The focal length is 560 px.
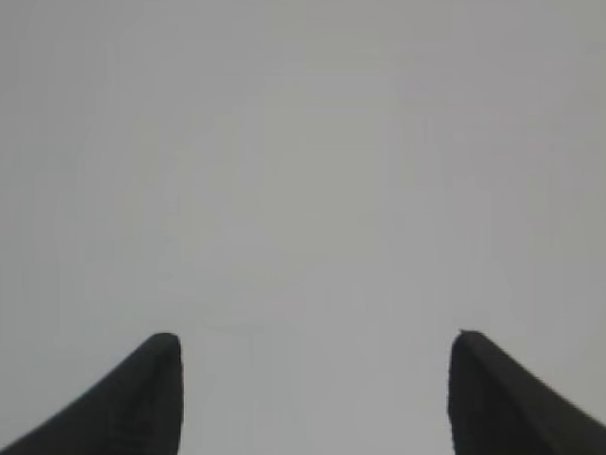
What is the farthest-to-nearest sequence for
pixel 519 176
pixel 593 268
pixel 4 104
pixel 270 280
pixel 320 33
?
pixel 593 268, pixel 519 176, pixel 270 280, pixel 320 33, pixel 4 104

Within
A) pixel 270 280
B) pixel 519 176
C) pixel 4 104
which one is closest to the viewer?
pixel 4 104

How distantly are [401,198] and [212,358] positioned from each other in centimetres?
26.9

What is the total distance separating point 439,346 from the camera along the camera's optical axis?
72.8cm

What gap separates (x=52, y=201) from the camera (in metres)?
0.488

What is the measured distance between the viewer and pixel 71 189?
491 millimetres

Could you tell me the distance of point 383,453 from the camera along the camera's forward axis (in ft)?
2.479

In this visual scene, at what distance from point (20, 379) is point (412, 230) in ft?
1.396

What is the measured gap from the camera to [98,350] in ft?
1.797

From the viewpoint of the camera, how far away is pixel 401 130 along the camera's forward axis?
597mm

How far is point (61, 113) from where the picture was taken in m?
0.474

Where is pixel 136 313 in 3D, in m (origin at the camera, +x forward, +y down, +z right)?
(0.551, 0.084, -0.162)

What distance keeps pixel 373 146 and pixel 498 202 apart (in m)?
0.192

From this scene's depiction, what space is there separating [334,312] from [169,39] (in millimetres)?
337

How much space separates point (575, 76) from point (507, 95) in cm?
9.5

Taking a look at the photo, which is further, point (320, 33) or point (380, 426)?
point (380, 426)

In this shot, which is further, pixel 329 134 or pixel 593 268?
pixel 593 268

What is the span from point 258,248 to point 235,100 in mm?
150

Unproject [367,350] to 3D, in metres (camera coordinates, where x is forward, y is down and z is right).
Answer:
(0.684, 0.149, 0.078)

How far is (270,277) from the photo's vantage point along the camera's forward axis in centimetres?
59.7

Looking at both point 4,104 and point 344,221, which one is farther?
point 344,221

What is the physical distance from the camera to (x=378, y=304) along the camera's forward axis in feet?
2.188

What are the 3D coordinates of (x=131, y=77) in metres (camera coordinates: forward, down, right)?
(0.486, -0.128, -0.146)
